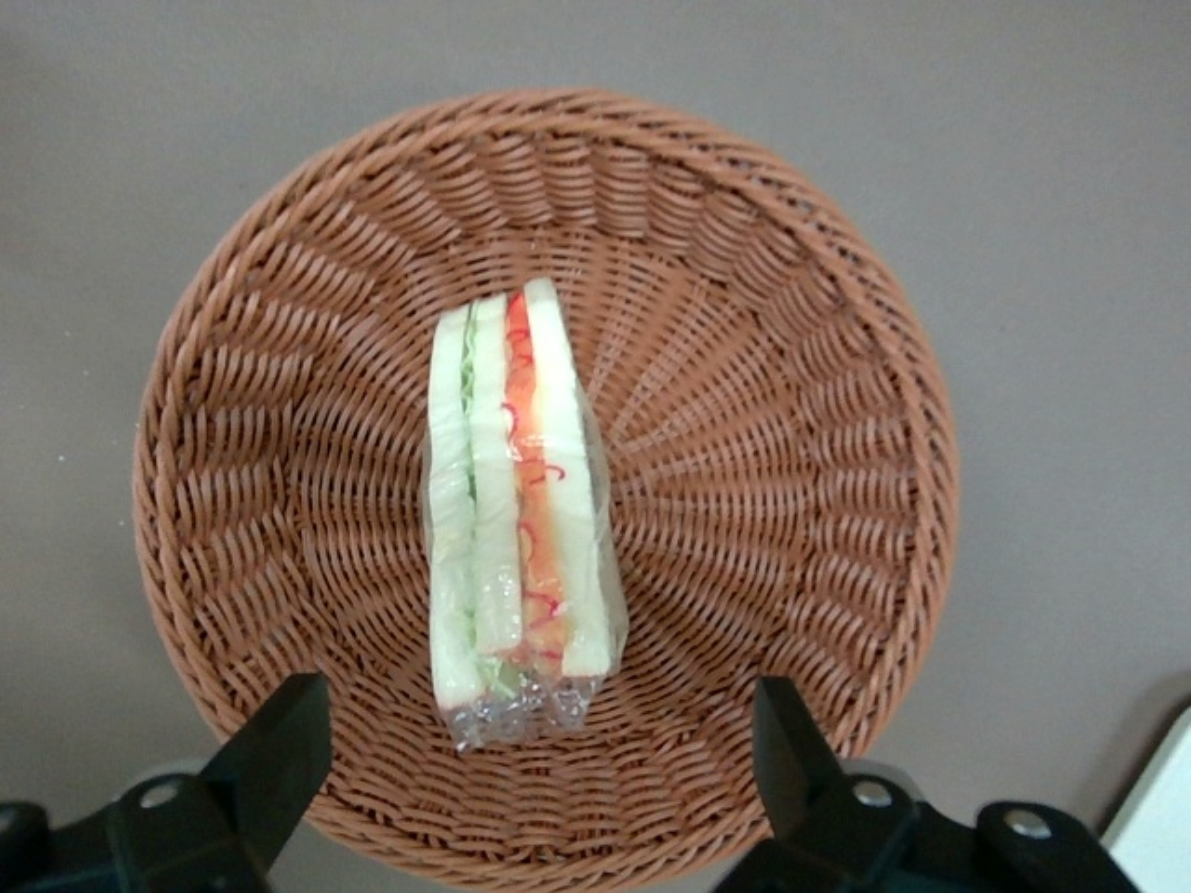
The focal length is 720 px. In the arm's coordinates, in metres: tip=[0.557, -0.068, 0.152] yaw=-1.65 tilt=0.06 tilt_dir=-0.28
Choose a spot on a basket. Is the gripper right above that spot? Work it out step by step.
Basket: at (782, 426)
Where the gripper would land: (552, 646)
Error right in the image: about 0.089 m
Error up in the image: about 0.049 m
Image right, in the arm's axes = (cos(yaw), sin(yaw)) = (cos(-1.65), sin(-1.65)) = (-0.079, -0.997)
Image up, in the arm's axes = (-sin(yaw), cos(yaw)) = (0.997, -0.079)
Move = error right * image right + error up * image up = 0.089 * (-0.079, -0.997) + 0.049 * (0.997, -0.079) = (0.042, -0.093) m
New position = tip + move = (0.557, -0.068) + (0.042, -0.093) = (0.599, -0.161) m
Length of the move = sqrt(0.042^2 + (-0.093)^2) = 0.102 m
Lined up (within 0.02 m)? 0.102 >= 0.02, so no
